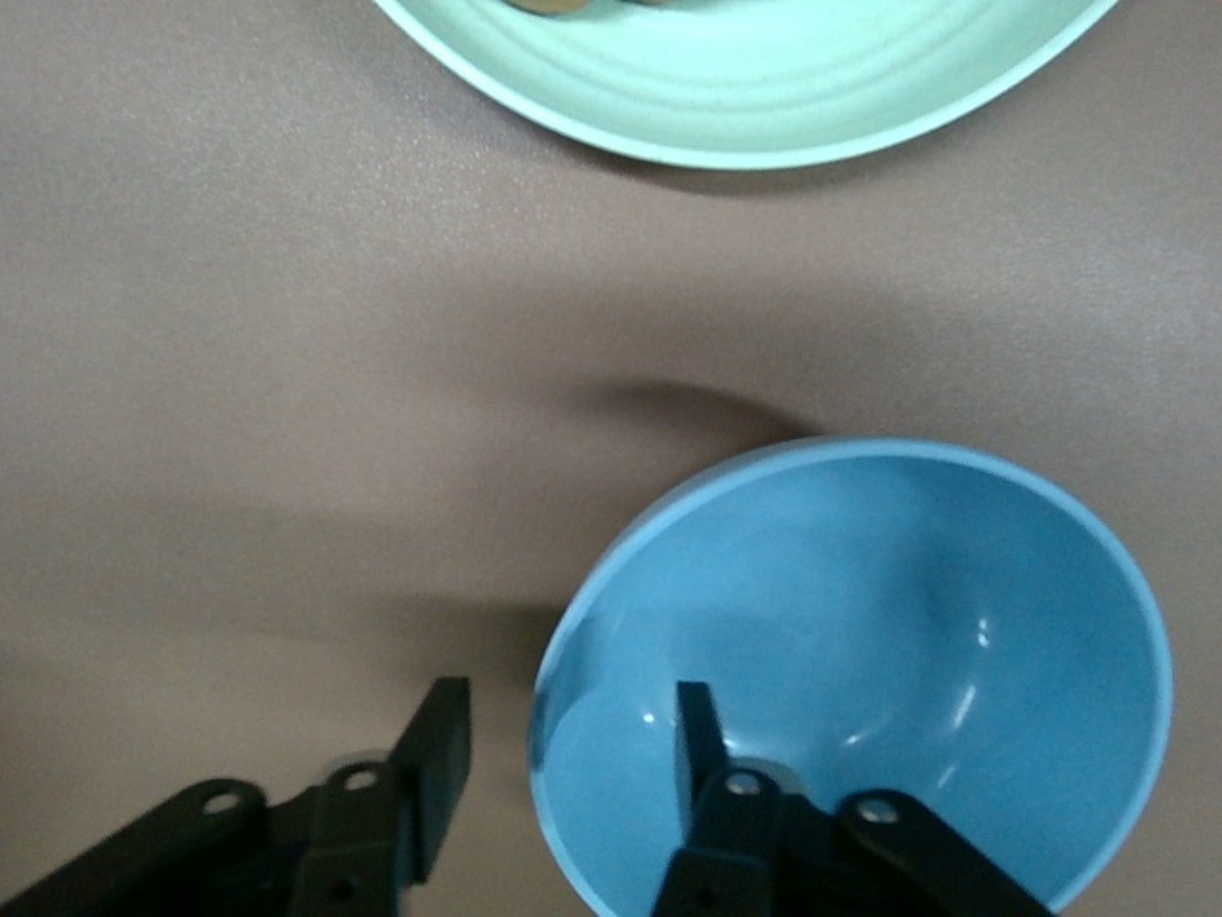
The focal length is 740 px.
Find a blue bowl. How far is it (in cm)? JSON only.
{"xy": [905, 616], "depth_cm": 20.0}
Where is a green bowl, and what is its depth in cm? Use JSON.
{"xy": [707, 85], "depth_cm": 16.1}
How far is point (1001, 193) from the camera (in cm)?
17.8
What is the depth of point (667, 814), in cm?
18.8
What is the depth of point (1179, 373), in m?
0.191
